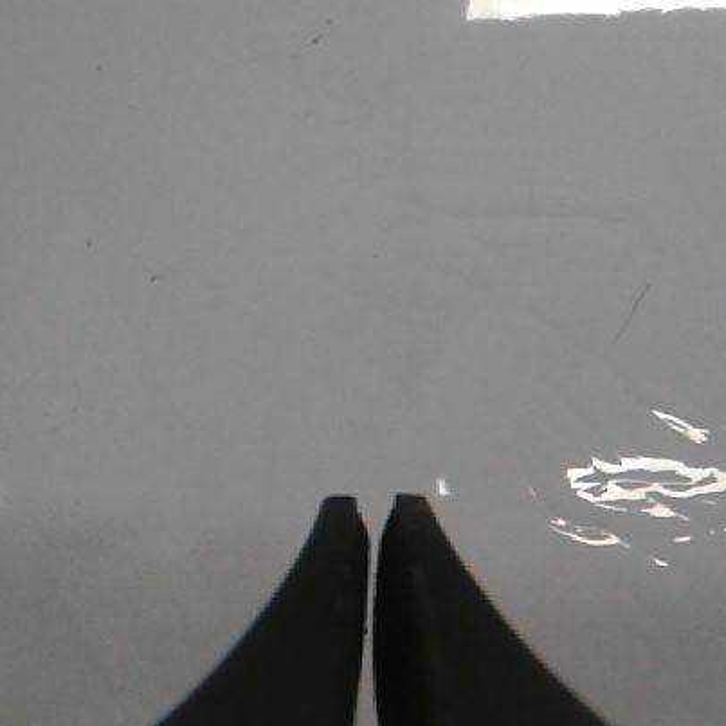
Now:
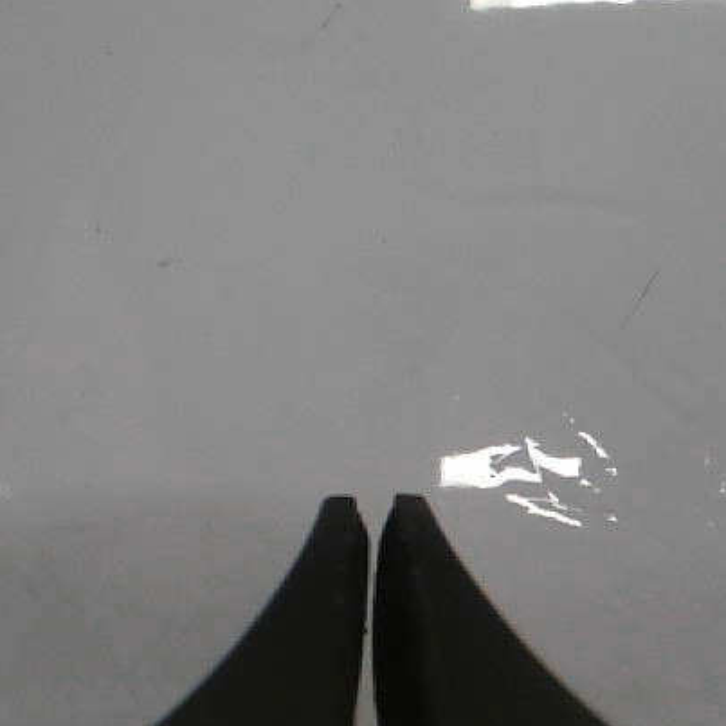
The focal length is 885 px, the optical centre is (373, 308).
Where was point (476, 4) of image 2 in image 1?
[467, 17]
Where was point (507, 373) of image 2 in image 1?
[498, 386]
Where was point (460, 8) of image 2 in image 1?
[451, 21]
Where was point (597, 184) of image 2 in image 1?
[587, 196]
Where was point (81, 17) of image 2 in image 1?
[74, 32]
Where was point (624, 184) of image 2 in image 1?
[614, 196]
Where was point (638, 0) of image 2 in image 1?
[626, 13]
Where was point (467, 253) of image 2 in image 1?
[458, 265]
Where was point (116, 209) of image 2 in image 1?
[108, 223]
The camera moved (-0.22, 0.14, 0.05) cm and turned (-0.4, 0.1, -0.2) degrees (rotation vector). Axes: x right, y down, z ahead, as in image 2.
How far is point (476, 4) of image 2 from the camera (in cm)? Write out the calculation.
Match in image 1: (467, 17)
Lens distortion: small
With the camera's turn undone = (467, 17) rotated by (0.4, -0.1, 0.2) degrees = (467, 11)
Disparity in x = 467 - 476 = -9 px, too small to triangulate
Estimated depth ≈ 21.7 cm
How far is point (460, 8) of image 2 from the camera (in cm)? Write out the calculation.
Match in image 1: (451, 21)
Lens distortion: small
With the camera's turn undone = (451, 21) rotated by (0.4, -0.1, 0.2) degrees = (451, 14)
Disparity in x = 451 - 460 = -9 px, too small to triangulate
Estimated depth ≈ 21.6 cm
